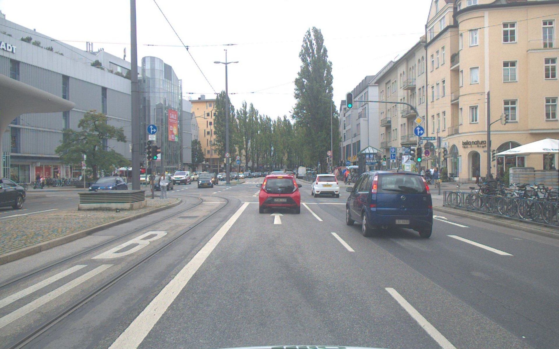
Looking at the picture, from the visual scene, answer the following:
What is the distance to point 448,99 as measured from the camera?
55.3 m

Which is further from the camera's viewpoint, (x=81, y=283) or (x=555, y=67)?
(x=555, y=67)

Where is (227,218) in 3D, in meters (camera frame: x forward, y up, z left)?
(15.64, -1.48, 1.90)

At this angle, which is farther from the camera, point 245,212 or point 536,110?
point 536,110

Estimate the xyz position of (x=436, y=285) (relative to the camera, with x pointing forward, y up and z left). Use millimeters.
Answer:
(6511, -1498, -2116)

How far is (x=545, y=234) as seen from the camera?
12.7m

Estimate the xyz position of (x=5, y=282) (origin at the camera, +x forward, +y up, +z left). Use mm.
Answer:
(6712, -1506, 3978)

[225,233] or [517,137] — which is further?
[517,137]

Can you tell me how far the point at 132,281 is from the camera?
21.6 feet

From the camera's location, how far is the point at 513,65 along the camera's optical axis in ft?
170

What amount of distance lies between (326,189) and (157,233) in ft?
61.6

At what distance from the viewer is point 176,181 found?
65864mm

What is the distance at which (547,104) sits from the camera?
4719 cm

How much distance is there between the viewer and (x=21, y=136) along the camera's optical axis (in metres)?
69.8

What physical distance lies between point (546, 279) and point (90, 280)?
6.65 metres

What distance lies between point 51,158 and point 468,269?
80.6m

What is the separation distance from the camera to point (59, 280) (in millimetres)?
6619

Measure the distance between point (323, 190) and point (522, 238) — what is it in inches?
724

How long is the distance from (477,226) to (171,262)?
10136 millimetres

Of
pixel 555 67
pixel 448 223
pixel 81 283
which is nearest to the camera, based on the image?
pixel 81 283

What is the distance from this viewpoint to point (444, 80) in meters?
57.5

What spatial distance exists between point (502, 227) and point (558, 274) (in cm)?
717

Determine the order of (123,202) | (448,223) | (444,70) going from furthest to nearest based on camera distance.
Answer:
(444,70), (123,202), (448,223)
